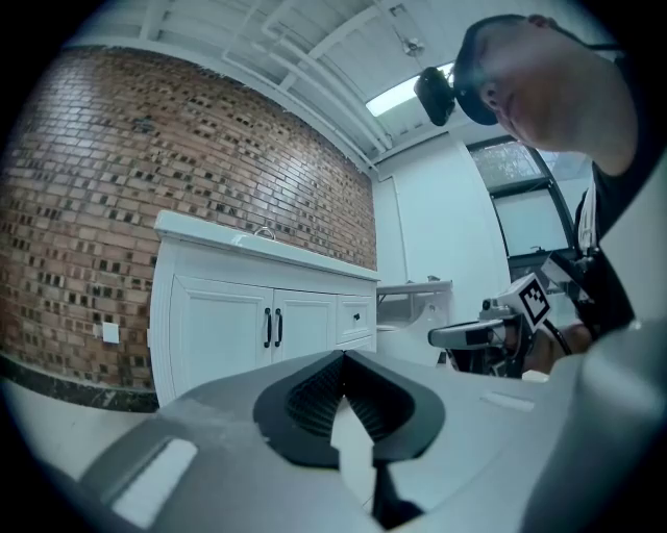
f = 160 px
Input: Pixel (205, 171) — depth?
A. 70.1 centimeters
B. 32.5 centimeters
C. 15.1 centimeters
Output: A. 70.1 centimeters
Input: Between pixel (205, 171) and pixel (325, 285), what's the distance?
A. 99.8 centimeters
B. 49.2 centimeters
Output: A. 99.8 centimeters
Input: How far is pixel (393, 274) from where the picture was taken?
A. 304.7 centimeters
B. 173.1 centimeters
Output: B. 173.1 centimeters
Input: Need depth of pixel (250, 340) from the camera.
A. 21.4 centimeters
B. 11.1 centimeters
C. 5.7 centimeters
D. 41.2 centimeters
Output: D. 41.2 centimeters
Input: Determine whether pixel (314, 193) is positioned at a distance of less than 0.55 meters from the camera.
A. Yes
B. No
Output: B. No
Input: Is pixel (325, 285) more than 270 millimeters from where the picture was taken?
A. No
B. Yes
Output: B. Yes
